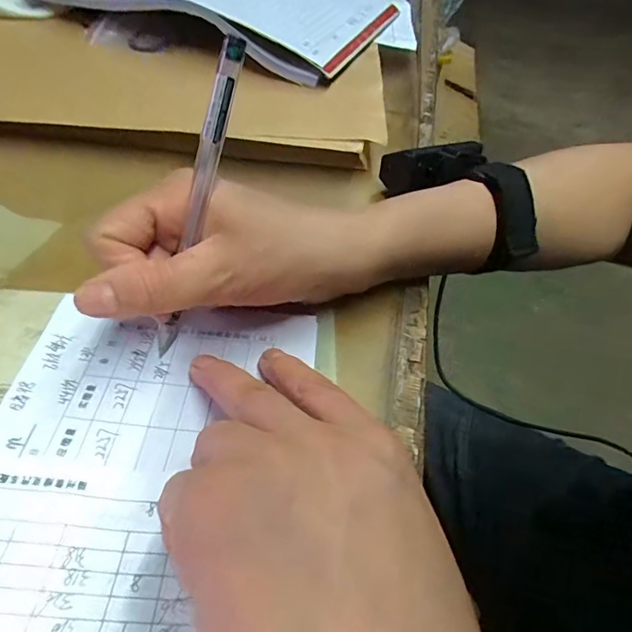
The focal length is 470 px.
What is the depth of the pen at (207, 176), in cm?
19.7
